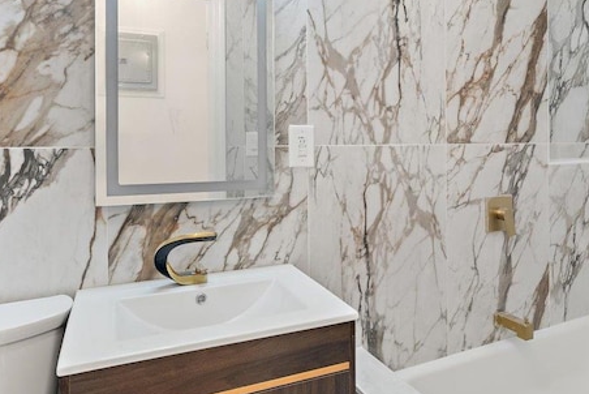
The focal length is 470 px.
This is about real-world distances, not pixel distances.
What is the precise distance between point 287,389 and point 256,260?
541 millimetres

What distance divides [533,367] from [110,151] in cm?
187

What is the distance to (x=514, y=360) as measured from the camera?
1952mm

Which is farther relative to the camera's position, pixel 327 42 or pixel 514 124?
pixel 514 124

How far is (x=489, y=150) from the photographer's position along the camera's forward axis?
6.27 ft

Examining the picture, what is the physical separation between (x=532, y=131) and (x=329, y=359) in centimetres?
146

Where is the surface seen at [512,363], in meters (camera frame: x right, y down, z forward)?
(0.92, 0.70, 1.95)

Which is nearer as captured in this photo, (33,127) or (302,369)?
(302,369)

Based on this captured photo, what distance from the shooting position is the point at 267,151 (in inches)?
61.2

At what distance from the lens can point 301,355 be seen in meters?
1.12

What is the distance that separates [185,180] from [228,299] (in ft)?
1.23

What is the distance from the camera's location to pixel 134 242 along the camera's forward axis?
4.77 feet

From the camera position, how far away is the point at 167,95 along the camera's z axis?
143 centimetres

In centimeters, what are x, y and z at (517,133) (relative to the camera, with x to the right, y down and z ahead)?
(98, -28, 198)

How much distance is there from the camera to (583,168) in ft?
6.98

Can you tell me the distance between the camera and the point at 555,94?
212 centimetres

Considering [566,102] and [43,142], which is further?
[566,102]

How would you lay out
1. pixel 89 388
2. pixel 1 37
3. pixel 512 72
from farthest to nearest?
pixel 512 72 → pixel 1 37 → pixel 89 388

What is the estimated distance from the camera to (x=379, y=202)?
1743 mm

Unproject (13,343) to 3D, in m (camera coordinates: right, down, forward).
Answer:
(-0.63, 0.33, 1.15)

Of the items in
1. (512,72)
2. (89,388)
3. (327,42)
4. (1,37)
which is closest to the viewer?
(89,388)

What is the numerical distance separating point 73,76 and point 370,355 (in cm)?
132

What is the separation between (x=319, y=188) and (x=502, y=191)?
2.79 feet
